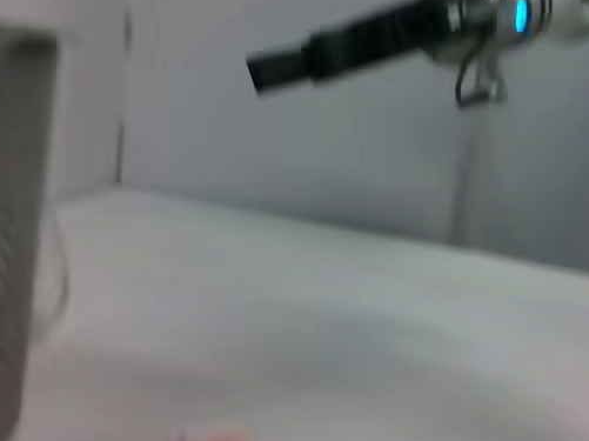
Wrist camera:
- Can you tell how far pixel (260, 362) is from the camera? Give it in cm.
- Around 46.0 centimeters.
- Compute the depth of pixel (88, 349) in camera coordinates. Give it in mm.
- Around 451 millimeters.
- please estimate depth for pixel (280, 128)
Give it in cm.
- Around 80.4 centimeters.
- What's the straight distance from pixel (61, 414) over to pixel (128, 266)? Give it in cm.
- Around 24.1 centimeters.
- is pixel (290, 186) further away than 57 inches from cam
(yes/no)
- No.
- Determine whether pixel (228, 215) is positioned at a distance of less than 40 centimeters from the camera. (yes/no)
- No.
